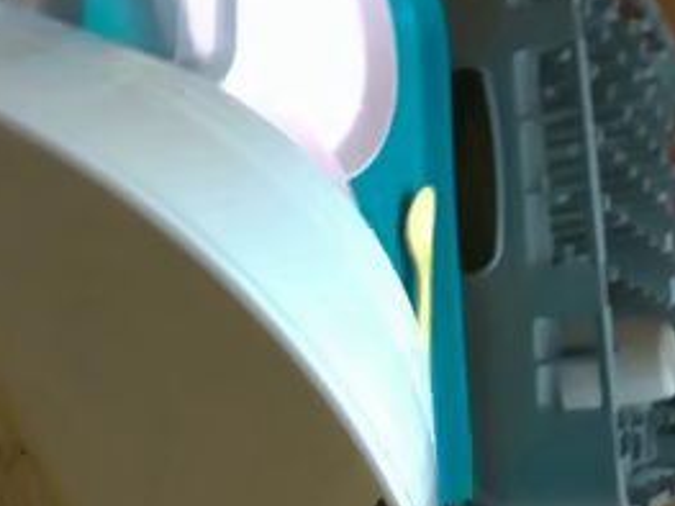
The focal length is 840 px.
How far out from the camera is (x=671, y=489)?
62.7 centimetres

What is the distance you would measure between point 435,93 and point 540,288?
0.492 ft

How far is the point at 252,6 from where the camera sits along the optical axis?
1.316 feet

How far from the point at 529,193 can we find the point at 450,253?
7.3 cm

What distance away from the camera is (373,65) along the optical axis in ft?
1.582

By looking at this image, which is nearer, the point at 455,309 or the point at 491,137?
the point at 455,309

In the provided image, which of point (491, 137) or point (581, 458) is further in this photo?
point (491, 137)

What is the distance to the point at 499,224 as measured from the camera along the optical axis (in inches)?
22.47

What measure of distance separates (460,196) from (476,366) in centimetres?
12.2

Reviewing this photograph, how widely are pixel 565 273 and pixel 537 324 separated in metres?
0.039

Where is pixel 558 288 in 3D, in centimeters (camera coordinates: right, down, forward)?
(14.7, 2.4, 54.0)

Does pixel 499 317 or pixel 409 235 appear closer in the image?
pixel 409 235

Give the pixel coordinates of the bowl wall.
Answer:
(204, 163)

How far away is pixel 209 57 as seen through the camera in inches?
14.54

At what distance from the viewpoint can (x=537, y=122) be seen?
569 mm

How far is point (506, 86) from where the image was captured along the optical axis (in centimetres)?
58.6

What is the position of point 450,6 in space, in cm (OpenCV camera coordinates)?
(8.6, -18.5, 62.0)

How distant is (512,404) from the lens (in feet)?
1.780
